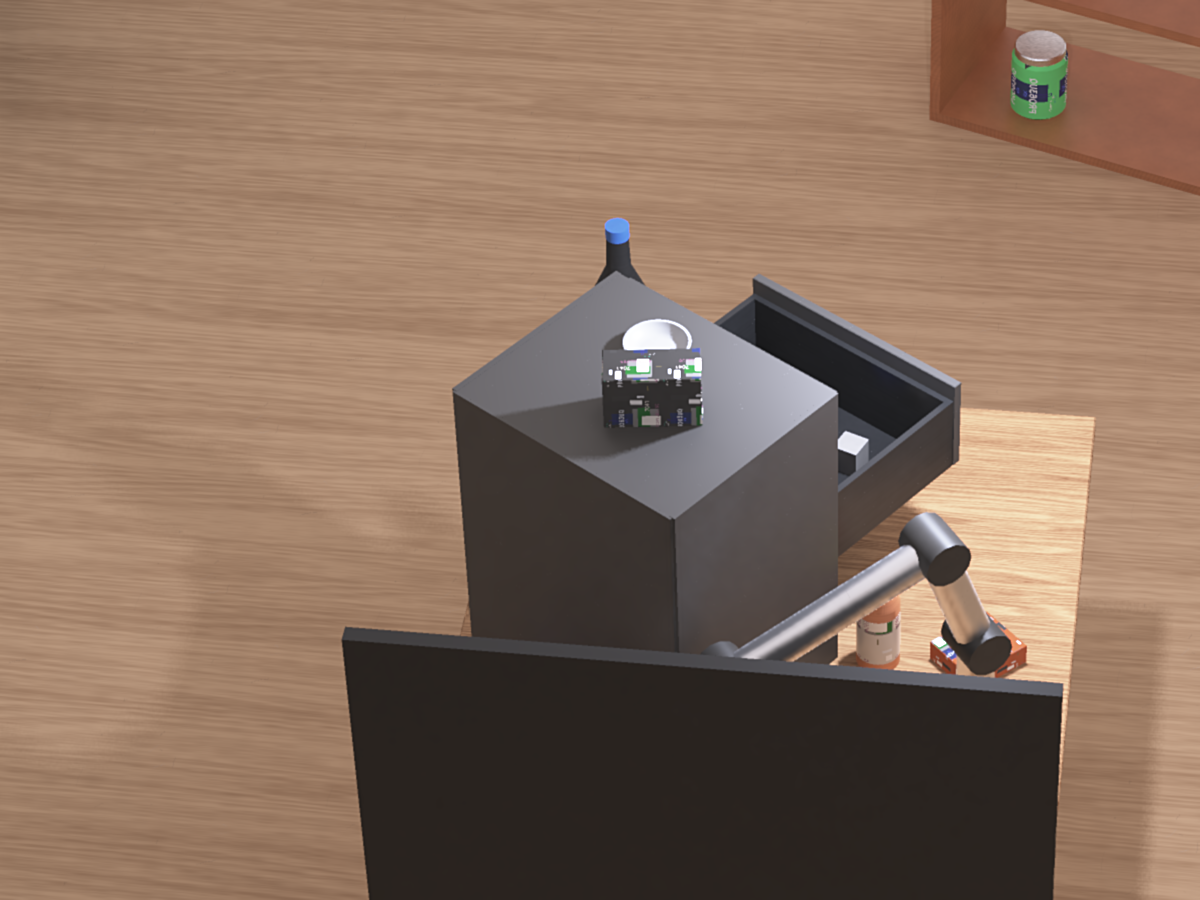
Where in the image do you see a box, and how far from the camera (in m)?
(652, 387), 4.878 m

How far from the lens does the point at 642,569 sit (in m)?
4.89

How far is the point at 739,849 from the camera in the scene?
15.462 feet

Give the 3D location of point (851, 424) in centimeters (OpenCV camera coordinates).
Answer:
(30.9, -3.1, 532.0)

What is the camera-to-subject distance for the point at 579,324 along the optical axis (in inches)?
199.13

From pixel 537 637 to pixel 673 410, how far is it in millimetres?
385

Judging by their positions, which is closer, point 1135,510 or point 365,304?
point 1135,510

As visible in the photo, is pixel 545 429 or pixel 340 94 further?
pixel 340 94

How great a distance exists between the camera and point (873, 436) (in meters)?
5.30

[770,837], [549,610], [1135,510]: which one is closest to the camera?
[770,837]

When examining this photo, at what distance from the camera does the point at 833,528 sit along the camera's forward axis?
5079 mm

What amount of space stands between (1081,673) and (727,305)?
3.139 feet

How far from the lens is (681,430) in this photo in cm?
491.1

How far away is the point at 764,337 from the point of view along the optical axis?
5.38 meters

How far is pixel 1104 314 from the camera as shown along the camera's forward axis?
664.0cm

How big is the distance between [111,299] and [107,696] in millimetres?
884

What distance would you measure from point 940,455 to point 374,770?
0.90m

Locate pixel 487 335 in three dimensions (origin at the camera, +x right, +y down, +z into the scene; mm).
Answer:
(-173, -176, 6657)
